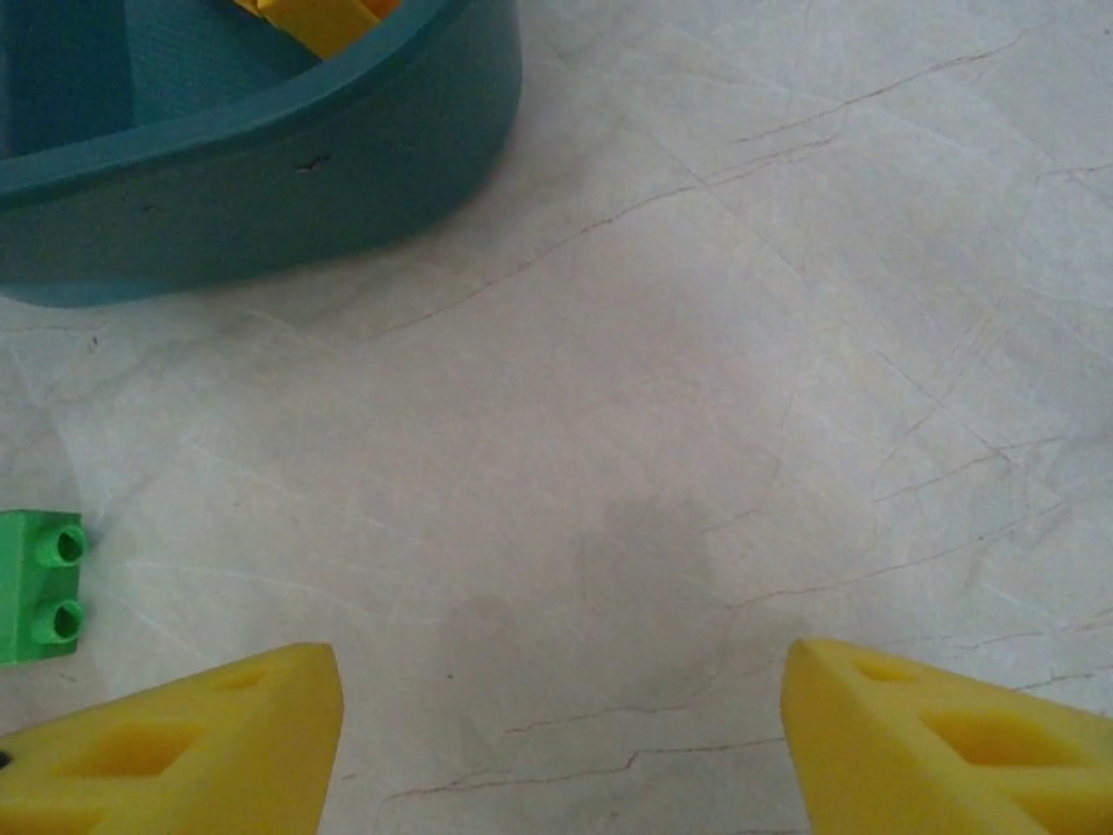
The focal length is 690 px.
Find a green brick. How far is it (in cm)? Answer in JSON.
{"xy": [39, 583], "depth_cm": 14.3}
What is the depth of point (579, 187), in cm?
15.7
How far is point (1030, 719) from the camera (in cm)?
6.8
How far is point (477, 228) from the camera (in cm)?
15.8
